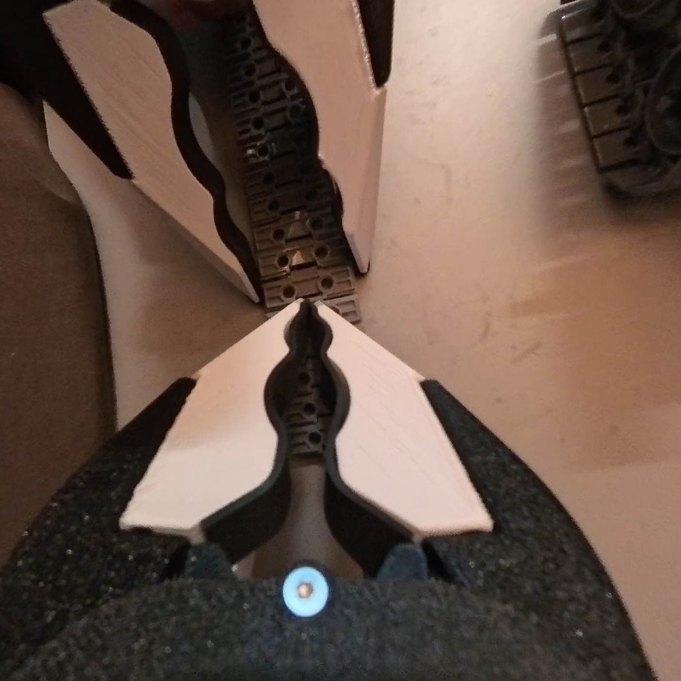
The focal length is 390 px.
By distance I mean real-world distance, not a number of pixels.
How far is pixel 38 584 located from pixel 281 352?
66mm

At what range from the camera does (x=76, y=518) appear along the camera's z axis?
6.1 centimetres

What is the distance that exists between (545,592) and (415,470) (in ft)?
0.083

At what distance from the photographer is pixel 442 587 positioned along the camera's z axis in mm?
53

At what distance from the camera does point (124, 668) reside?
0.141ft

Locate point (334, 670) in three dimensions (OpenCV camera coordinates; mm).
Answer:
(-1, 38, 45)

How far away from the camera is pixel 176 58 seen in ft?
0.339

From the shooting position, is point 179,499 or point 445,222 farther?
point 445,222

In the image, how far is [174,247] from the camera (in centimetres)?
17.5

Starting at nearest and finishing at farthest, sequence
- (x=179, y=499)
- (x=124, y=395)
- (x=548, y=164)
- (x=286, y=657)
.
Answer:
(x=286, y=657)
(x=179, y=499)
(x=548, y=164)
(x=124, y=395)

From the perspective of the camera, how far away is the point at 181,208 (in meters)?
0.123

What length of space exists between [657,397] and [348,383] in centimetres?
11.9

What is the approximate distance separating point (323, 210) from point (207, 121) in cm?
7.2

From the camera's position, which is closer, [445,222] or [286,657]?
[286,657]

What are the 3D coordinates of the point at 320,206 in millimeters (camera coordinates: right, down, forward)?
(-9, -55, 160)

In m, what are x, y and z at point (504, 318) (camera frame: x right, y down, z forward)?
(0.061, -0.009, 0.153)

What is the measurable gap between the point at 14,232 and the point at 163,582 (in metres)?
0.170

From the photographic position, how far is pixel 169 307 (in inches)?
6.84

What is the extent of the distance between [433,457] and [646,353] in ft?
0.374

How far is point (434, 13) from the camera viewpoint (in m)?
0.161

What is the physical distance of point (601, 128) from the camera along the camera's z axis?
14.7 centimetres

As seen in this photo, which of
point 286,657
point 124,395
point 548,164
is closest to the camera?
point 286,657
